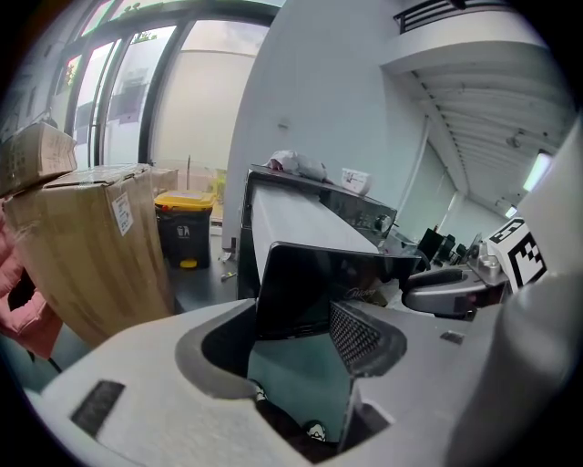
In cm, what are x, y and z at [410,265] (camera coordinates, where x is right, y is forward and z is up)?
(15.0, 13.8, -4.3)

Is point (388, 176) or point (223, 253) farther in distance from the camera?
point (388, 176)

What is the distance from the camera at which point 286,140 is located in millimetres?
1015

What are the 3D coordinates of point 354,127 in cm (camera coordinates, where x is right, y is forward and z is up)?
(62.6, 108.3, 102.6)

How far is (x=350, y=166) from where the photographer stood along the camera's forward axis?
1.270 meters

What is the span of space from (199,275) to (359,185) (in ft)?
3.919

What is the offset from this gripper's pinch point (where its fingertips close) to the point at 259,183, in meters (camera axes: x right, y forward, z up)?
(-0.080, 0.187, 0.162)

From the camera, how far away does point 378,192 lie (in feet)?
5.030

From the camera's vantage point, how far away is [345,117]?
101.8 cm

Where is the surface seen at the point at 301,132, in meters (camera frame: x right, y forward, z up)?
(0.086, 1.014, 0.839)

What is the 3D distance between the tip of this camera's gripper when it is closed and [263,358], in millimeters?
820

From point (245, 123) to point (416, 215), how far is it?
3074mm

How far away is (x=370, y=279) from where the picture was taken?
0.394 feet

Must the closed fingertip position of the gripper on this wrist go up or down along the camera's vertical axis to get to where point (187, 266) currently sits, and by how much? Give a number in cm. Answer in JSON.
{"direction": "down", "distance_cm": 21.5}

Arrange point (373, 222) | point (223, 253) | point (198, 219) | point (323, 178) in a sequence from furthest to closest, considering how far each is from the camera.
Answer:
point (223, 253), point (198, 219), point (323, 178), point (373, 222)

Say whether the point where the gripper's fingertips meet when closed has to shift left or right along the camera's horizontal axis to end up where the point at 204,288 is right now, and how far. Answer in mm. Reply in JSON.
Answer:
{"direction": "left", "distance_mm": 618}

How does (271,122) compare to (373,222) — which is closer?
(373,222)

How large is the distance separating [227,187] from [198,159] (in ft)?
1.616

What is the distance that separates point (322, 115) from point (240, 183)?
3.070ft

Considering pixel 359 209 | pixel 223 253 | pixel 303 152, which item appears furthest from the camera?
pixel 223 253

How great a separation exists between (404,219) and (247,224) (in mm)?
2616

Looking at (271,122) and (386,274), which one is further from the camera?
(271,122)

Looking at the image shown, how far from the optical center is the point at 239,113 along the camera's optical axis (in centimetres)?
80.6

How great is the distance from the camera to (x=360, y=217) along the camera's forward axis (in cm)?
41.6

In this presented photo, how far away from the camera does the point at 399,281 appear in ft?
0.456

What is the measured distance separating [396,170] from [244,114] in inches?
73.33

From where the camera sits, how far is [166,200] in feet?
2.087
